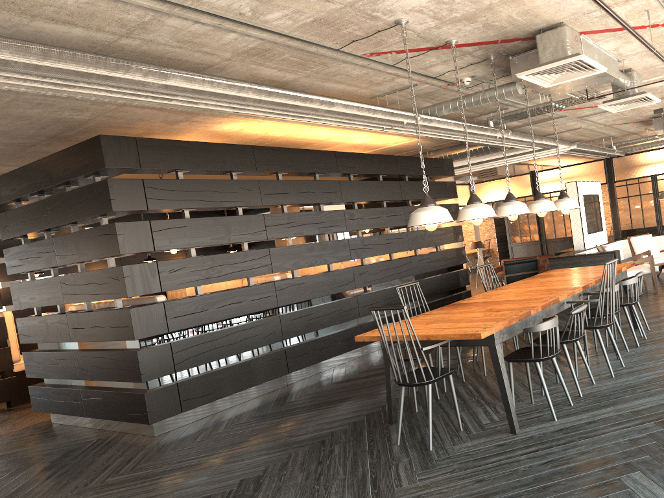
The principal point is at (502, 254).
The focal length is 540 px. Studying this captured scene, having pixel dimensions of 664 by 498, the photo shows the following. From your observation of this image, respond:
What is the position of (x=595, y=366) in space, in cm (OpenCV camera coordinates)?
(90, 109, 522)

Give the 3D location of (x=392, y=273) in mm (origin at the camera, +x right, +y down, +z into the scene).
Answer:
(-1600, 283, 7817)

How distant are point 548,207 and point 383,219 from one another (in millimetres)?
3006

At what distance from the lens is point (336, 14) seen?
3788 mm

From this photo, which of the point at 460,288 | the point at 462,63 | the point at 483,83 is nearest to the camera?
the point at 462,63

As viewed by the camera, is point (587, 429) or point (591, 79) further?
point (591, 79)

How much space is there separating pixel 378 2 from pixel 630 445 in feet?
11.1

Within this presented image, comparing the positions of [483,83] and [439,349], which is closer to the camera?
[439,349]

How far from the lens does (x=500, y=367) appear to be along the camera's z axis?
3.80 meters

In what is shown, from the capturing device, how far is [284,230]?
20.6 ft

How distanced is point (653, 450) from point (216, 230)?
472cm

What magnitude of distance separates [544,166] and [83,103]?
12.7 meters

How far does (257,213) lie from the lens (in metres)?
11.7

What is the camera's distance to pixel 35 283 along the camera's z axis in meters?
5.65

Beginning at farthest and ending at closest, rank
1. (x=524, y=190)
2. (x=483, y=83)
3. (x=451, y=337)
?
(x=524, y=190), (x=483, y=83), (x=451, y=337)

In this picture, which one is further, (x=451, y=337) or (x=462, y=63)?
(x=462, y=63)

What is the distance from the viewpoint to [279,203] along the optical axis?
20.5ft

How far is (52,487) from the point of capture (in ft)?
13.2

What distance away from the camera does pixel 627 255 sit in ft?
39.4

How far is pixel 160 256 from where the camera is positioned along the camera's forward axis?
10598 millimetres

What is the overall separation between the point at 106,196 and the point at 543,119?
5992mm

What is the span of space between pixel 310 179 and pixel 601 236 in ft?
18.4

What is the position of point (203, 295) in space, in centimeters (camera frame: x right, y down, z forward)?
(-298, 41, 538)
